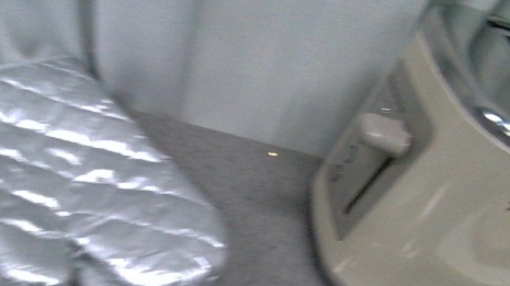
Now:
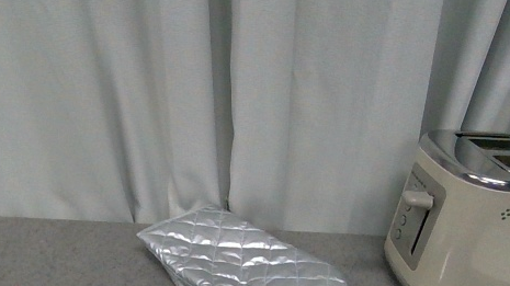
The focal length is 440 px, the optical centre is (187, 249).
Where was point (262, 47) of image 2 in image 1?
out of view
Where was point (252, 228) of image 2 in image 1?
[116, 113]
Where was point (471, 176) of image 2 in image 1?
[487, 117]
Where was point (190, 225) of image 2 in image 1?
[11, 87]
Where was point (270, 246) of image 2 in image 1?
[133, 151]
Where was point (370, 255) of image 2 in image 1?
[290, 188]
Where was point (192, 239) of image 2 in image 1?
[7, 114]
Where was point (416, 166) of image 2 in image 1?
[400, 66]
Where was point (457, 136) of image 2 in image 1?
[488, 25]
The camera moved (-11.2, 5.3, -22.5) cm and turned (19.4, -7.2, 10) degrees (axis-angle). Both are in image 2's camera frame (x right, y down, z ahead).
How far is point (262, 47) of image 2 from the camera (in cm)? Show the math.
Same point in image 1: out of view, so can't triangulate
Estimated depth ≈ 53.2 cm
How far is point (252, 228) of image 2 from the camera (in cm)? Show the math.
Same point in image 1: (116, 113)
Lens distortion: small
With the camera's turn undone = (116, 113) rotated by (-19.4, 7.2, -10) degrees = (165, 275)
Parallax in x = 165 − 252 = -87 px
Pixels from centre = 165 − 187 = -22 px
Depth = (focal length × move right − pixels from centre × move ahead) ÷ parallax = (440 × (-11.2) − (-22) × (-22.5)) ÷ (-87) = (-4928 − 495) ÷ (-87) = -5423 ÷ (-87) = 62.3 cm
